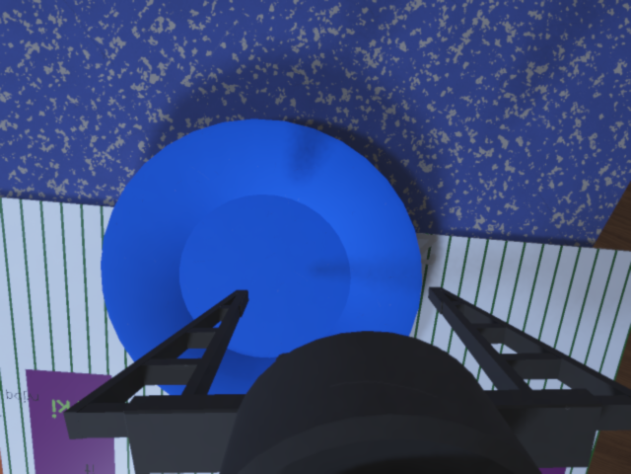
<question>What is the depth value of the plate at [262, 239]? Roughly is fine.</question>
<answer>190 millimetres</answer>
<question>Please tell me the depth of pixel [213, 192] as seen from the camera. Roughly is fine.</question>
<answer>181 millimetres</answer>
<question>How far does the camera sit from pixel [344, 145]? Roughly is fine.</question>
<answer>170 millimetres</answer>
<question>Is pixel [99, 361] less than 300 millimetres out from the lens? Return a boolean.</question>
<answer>true</answer>
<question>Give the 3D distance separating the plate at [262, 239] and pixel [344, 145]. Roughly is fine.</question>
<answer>67 millimetres</answer>
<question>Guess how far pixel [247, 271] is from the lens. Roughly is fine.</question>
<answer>194 millimetres</answer>
